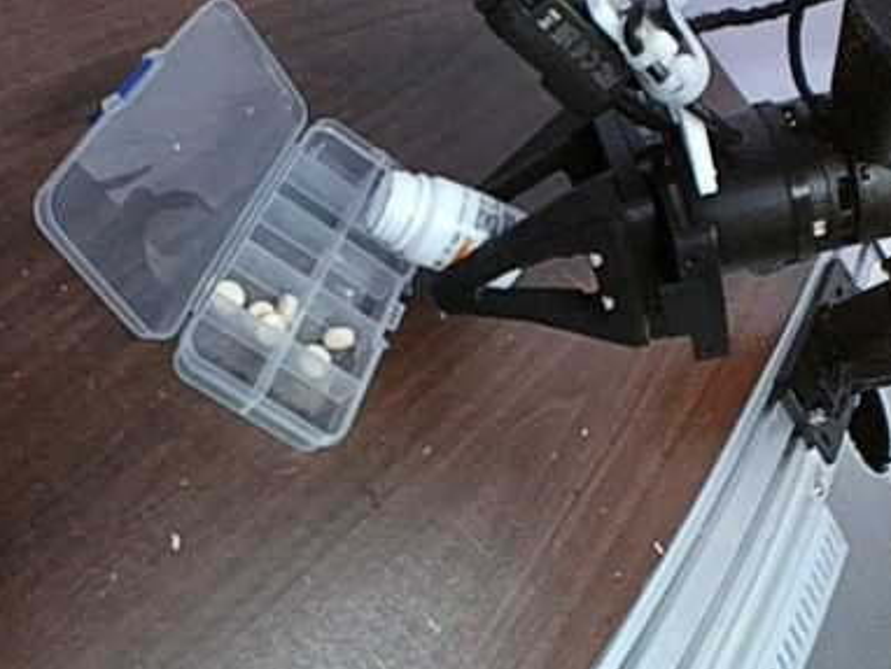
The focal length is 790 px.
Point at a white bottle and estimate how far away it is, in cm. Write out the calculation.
Location: (430, 220)
Endpoints: (376, 197), (481, 242)
Size in pixels = √((481 − 376)² + (242 − 197)²) = 114 px
Physical size ≈ 4.0 cm
Distance = focal length × physical size / size in pixels = 790 × 4.0 / 114 = 27.7 cm
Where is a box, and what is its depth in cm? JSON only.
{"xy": [197, 185], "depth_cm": 26.5}
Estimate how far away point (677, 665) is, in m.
0.335
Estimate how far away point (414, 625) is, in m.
0.279
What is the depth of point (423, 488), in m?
0.298
